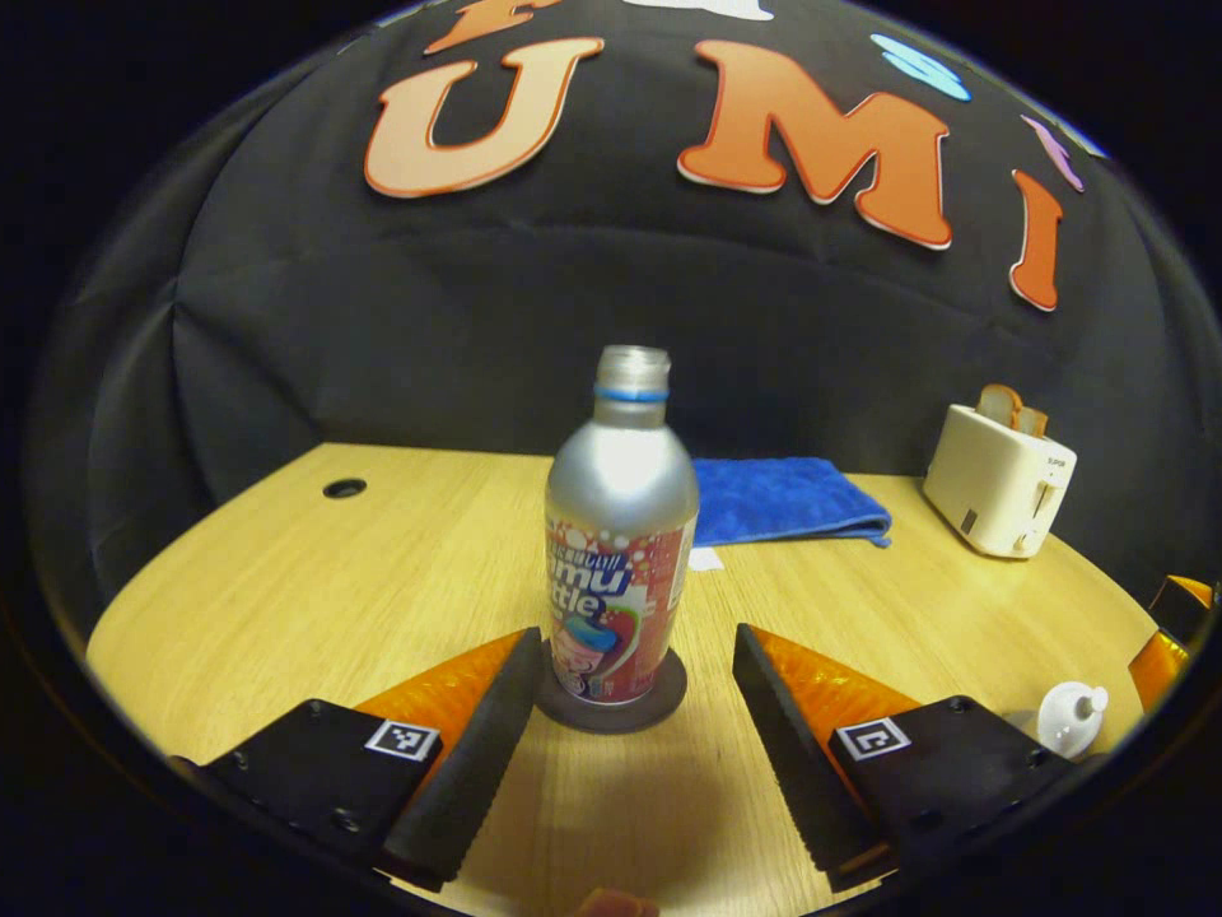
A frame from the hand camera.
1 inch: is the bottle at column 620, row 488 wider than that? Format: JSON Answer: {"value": true}
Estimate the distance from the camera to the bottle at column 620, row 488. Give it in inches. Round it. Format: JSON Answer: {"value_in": 5}
